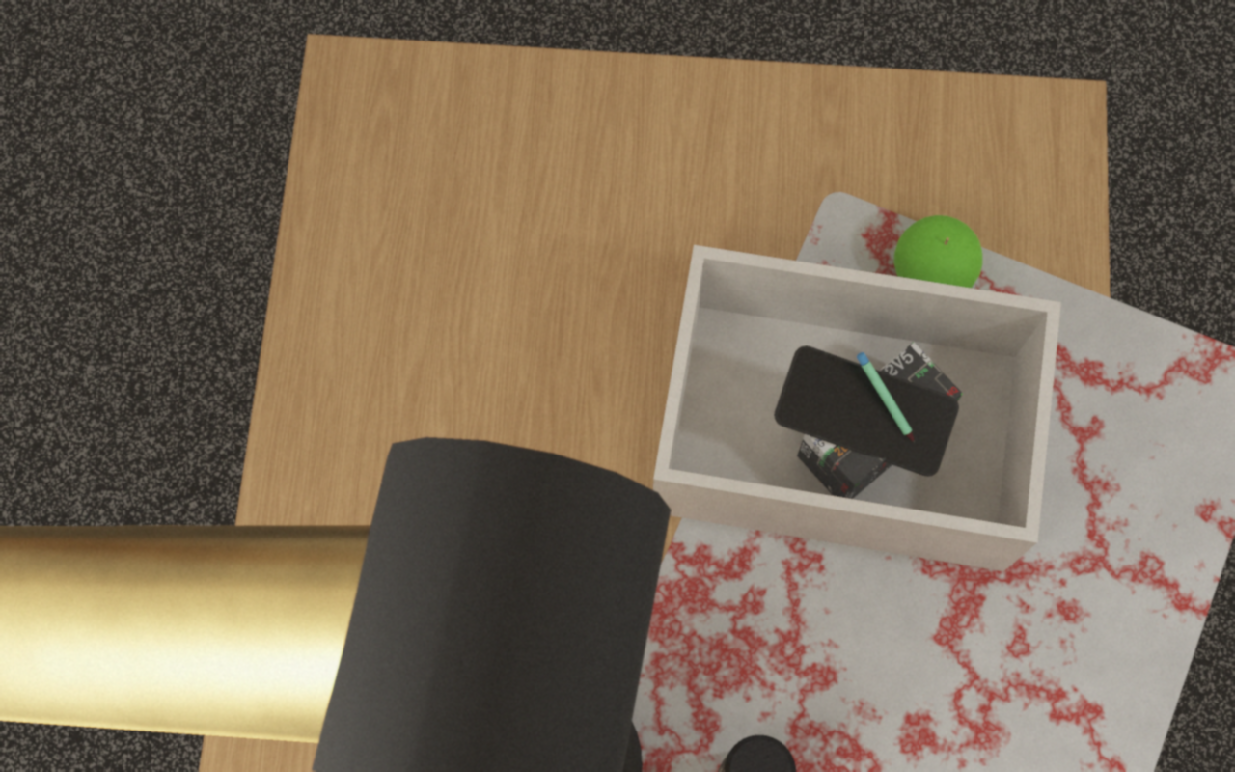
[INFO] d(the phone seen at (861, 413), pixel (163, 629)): 78 cm
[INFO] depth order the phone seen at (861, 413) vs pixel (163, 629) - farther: the phone seen at (861, 413)
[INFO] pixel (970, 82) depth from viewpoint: 148 cm
